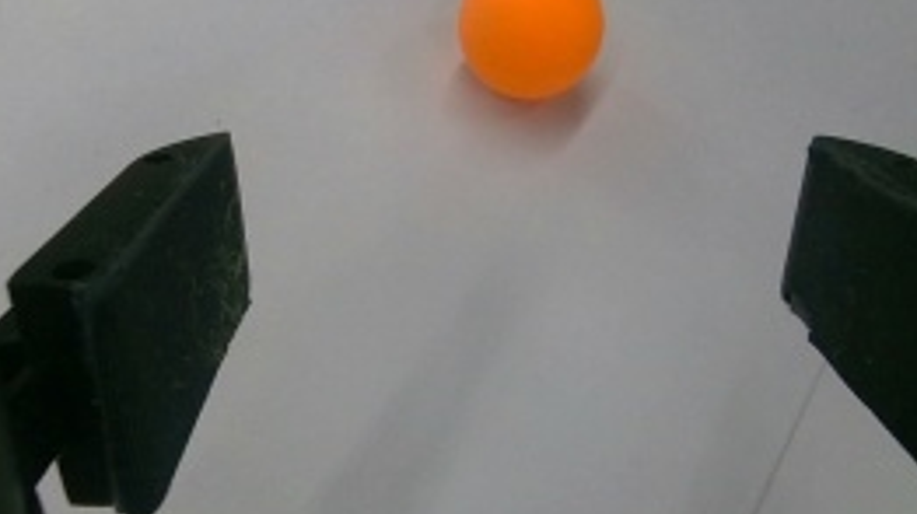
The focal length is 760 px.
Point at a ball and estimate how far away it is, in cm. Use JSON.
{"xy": [530, 22], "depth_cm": 19.3}
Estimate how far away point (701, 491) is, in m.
0.173
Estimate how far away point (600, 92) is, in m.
0.229
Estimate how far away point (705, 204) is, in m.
0.213
